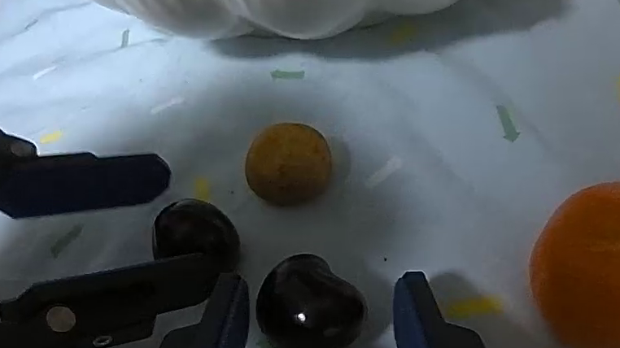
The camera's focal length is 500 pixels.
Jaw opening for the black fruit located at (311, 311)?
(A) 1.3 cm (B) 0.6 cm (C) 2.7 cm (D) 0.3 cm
(C) 2.7 cm
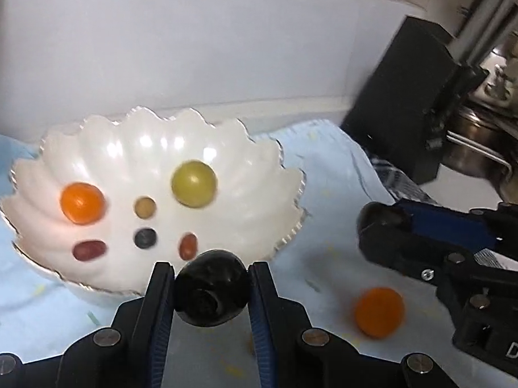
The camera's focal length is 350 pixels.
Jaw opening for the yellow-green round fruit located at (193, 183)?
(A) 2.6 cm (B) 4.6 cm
(B) 4.6 cm
